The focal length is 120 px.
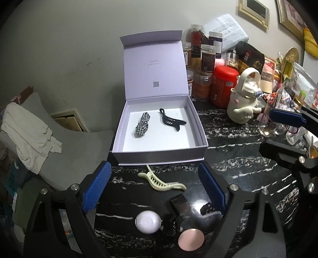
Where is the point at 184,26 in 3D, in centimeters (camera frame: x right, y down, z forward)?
(13.1, -45.7, 39.8)

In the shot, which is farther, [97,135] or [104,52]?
[97,135]

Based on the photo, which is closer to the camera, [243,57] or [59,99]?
[243,57]

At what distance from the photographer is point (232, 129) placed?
0.352 meters

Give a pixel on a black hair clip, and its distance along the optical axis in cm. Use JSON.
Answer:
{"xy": [170, 120], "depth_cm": 37.8}

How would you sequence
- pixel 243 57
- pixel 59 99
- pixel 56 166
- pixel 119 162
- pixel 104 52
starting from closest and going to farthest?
pixel 119 162 < pixel 243 57 < pixel 104 52 < pixel 56 166 < pixel 59 99

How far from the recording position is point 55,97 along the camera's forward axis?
650 mm

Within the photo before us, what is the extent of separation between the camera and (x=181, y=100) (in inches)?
16.71

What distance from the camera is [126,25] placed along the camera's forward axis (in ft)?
1.313

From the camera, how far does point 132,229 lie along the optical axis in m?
0.187

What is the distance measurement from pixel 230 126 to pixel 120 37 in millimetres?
498

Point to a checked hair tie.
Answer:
[142,124]

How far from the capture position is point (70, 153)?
25.74 inches

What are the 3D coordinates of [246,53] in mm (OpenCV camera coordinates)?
(356, -290, 312)

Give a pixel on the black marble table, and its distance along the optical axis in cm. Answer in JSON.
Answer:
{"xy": [238, 158], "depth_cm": 27.5}

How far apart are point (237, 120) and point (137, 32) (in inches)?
21.86

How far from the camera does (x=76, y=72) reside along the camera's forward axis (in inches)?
21.48

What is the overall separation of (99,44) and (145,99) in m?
0.394

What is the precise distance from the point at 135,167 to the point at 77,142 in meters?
0.656

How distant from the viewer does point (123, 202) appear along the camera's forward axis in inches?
9.17
